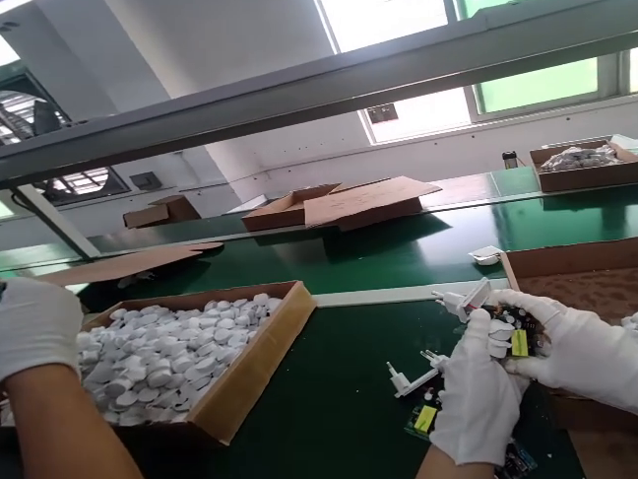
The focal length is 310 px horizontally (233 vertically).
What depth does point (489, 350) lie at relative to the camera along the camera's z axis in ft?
0.729

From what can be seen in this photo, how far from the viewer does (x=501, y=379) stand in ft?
0.727

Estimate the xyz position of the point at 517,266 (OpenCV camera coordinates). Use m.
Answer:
(0.286, 0.058, 0.399)

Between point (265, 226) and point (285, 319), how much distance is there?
731 mm

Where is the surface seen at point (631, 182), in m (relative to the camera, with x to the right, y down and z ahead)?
(0.759, -0.179, 0.564)

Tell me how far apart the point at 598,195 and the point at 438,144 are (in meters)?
1.641

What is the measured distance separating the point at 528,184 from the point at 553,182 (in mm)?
162

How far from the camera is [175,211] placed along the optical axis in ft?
10.370

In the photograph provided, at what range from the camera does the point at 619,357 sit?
17.5 cm

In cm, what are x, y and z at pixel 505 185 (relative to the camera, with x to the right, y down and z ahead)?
(60.5, -23.2, 88.2)

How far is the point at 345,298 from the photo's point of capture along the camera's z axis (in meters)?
0.586

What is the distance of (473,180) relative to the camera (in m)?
0.998

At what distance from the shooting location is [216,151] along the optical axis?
2473mm

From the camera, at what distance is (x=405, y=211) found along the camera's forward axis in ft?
2.777

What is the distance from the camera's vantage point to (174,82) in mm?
2114
